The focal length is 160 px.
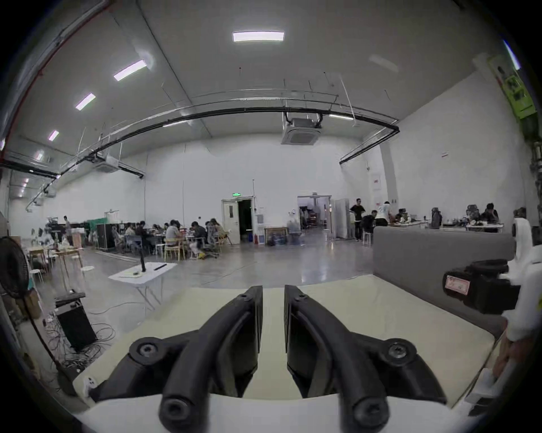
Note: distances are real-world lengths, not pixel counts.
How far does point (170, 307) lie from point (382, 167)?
8948 millimetres

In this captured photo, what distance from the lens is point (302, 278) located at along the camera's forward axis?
9.527 ft

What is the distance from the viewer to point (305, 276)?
3.020 m

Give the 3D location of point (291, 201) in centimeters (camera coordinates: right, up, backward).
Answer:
(95.7, 71.0, -746.2)

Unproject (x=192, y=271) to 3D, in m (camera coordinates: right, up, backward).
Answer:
(-1.918, -1.323, -3.455)

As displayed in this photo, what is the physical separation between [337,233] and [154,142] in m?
10.414

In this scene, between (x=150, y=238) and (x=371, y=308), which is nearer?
(x=371, y=308)

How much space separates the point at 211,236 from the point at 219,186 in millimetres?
3245

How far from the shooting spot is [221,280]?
2954 mm

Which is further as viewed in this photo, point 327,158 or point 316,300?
point 327,158

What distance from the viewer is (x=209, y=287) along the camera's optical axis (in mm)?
2607

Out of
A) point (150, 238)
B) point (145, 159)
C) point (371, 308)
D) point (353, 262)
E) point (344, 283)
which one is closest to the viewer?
point (371, 308)

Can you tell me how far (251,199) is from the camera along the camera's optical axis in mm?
7321

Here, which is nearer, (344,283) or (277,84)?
(344,283)

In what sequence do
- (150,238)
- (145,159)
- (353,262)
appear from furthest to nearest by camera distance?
1. (145,159)
2. (150,238)
3. (353,262)

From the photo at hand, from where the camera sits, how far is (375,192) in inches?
286.97

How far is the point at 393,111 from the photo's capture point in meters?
4.327

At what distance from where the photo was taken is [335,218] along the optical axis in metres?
7.501

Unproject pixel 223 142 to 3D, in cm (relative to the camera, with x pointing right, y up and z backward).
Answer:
(-233.8, 369.7, -719.2)

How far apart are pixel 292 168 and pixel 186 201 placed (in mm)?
5383

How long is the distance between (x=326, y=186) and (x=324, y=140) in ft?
8.230

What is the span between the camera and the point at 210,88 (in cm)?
373.3

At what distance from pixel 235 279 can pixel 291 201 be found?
5139 millimetres
